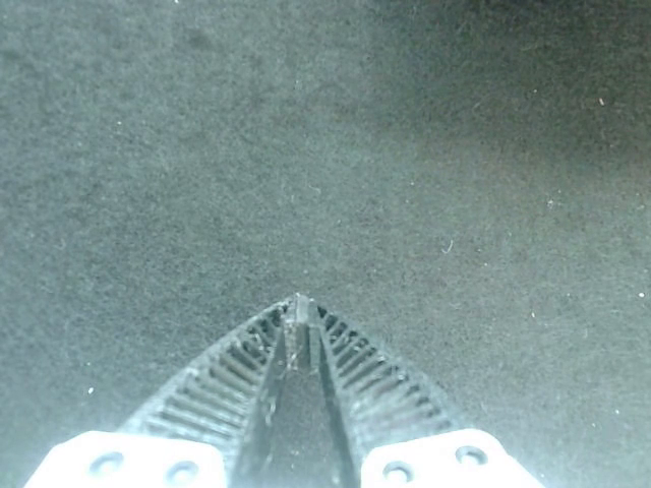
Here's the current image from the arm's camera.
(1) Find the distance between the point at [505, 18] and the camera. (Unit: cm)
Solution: I'd estimate 17.8 centimetres.
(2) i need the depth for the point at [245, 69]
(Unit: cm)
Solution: 16.9 centimetres.
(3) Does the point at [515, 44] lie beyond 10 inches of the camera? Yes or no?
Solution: No
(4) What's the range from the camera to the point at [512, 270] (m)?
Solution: Roughly 0.166 metres from the viewpoint.
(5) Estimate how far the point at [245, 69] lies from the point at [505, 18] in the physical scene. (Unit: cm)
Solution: Just about 10.2 centimetres.
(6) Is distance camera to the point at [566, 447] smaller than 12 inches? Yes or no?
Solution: Yes
